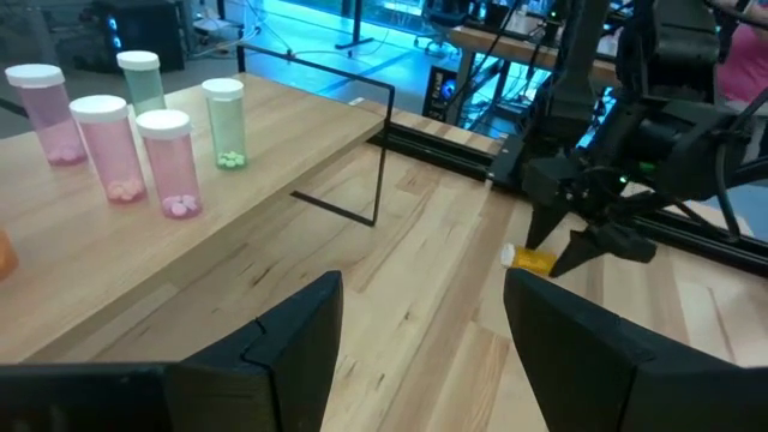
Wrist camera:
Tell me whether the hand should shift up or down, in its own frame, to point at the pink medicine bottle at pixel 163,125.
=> up
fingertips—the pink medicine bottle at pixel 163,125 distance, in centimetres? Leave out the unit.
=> 17.9
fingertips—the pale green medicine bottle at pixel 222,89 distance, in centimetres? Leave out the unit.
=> 22.8
